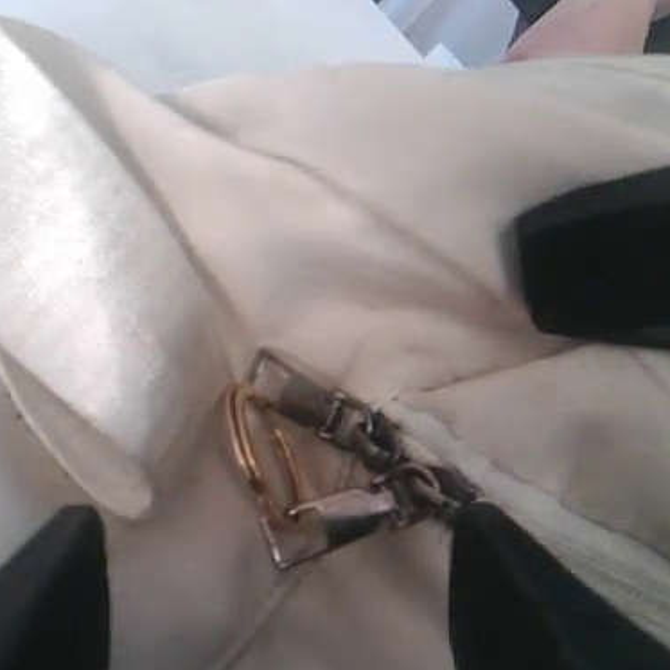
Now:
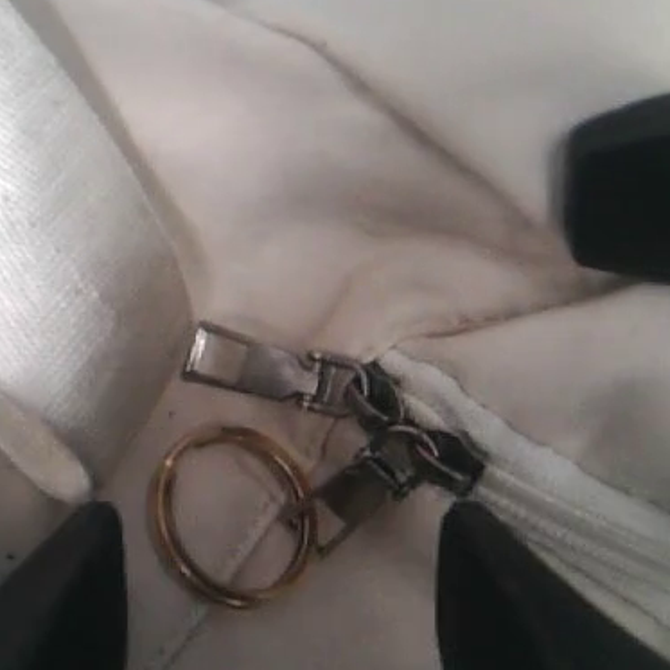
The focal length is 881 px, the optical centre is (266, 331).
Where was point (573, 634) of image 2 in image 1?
on the gripper
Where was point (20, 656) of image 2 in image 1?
on the gripper
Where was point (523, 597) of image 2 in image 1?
on the gripper
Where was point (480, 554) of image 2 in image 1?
on the gripper
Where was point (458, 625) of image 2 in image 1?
on the gripper
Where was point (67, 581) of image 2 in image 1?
on the gripper
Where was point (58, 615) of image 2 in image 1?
on the gripper
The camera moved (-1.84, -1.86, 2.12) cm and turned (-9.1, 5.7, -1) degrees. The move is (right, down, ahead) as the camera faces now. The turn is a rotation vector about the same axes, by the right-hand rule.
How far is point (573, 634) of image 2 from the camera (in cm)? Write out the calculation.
In image 1: it moves with the camera, so can't triangulate
Depth by eye ≈ 8.3 cm
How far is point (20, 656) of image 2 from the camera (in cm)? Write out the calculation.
In image 1: it moves with the camera, so can't triangulate
Depth by eye ≈ 7.9 cm
